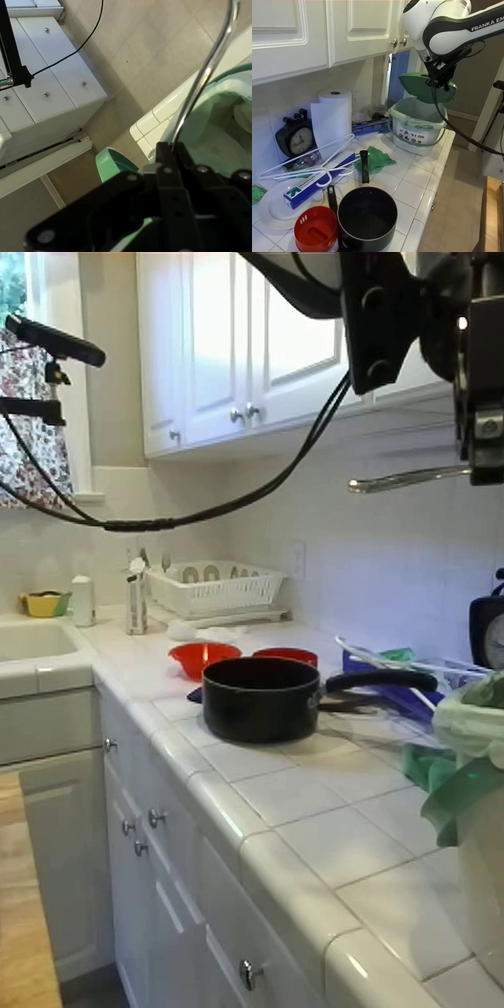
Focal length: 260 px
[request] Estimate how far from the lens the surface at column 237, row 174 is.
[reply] 0.12 m.
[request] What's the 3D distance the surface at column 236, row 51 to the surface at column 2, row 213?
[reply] 2.63 m.
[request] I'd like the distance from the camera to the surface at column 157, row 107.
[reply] 0.62 m.
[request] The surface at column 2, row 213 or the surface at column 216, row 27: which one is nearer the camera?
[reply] The surface at column 216, row 27.
